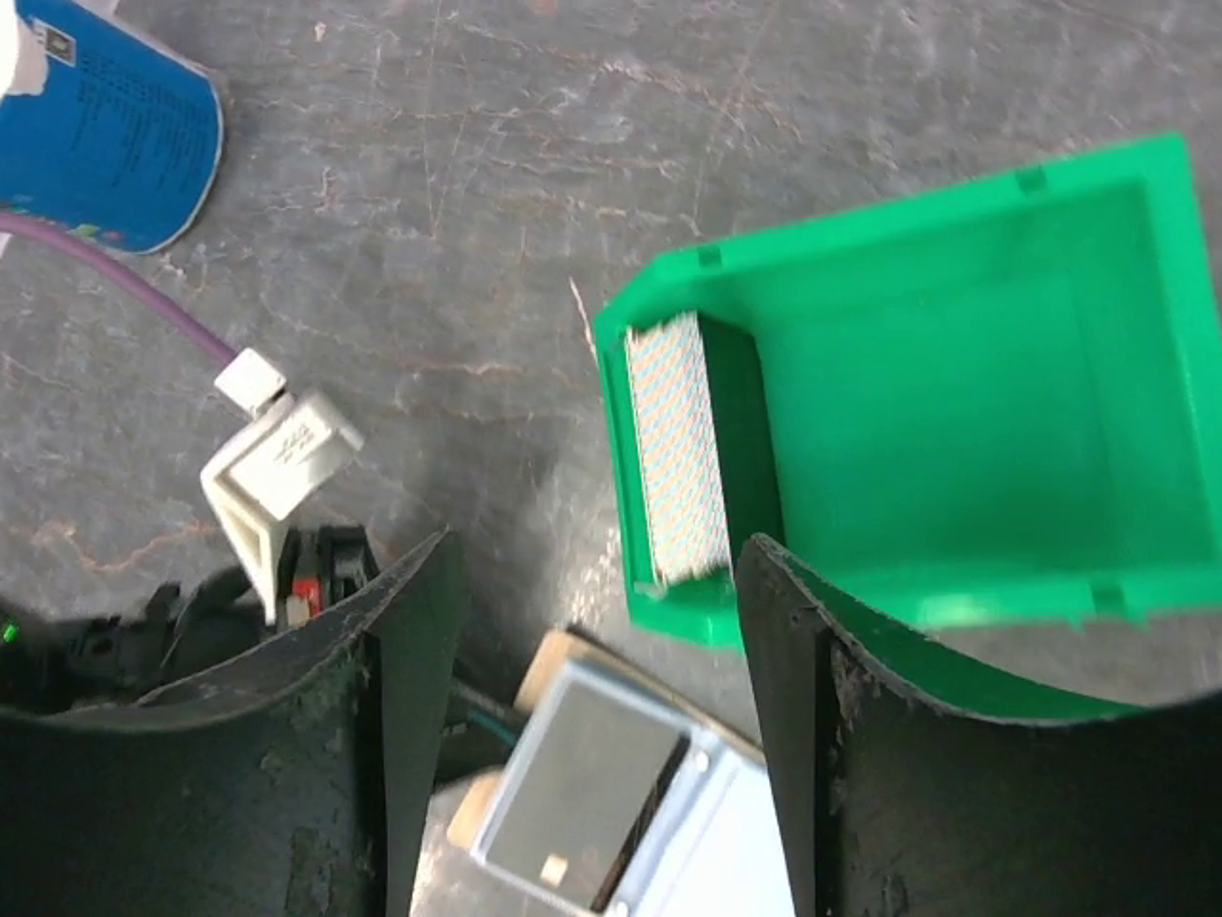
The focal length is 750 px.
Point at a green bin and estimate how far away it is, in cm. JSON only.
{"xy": [982, 386], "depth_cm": 27.2}
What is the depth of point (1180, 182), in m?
0.190
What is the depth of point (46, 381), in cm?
43.8
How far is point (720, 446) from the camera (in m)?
0.249
